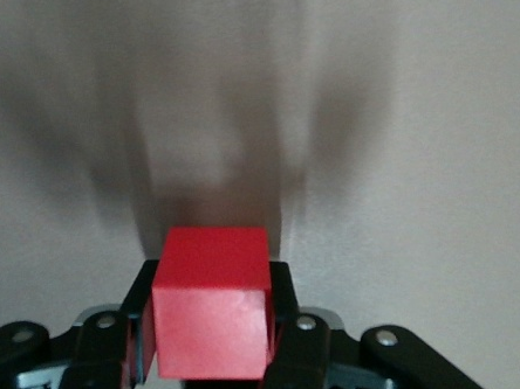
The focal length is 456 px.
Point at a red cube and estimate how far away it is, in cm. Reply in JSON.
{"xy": [212, 301], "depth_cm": 13.4}
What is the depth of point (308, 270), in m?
0.168
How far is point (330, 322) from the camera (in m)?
0.141
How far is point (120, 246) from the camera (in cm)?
16.6
